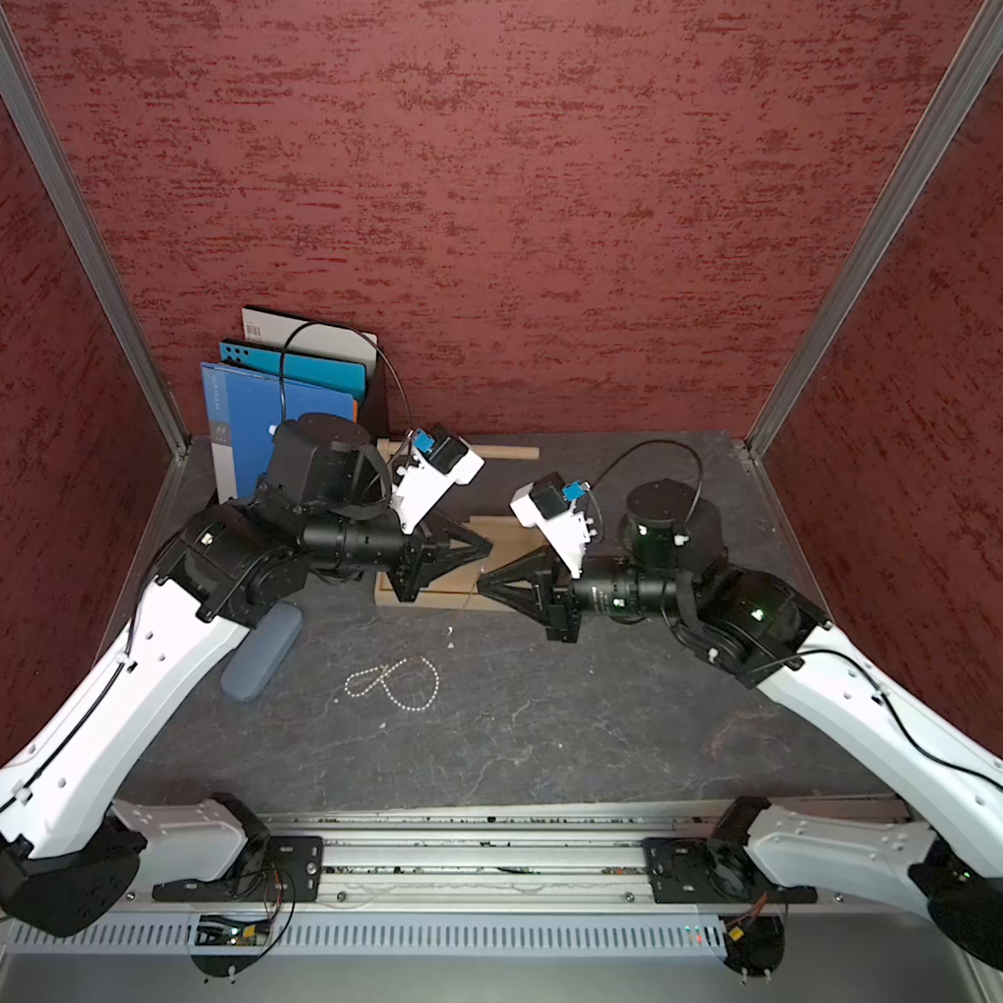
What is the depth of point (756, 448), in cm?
125.7
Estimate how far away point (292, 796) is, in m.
0.810
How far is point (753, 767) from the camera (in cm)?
83.9
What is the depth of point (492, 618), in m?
0.982
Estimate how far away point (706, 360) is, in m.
1.122
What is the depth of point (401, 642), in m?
0.957
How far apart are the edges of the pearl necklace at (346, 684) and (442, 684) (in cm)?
14.5
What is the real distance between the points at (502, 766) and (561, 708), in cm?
12.3
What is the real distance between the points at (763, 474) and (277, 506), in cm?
112.0
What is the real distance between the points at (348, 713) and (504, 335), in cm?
67.8
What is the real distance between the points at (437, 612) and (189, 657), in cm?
60.9
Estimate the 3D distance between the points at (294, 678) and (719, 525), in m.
0.671
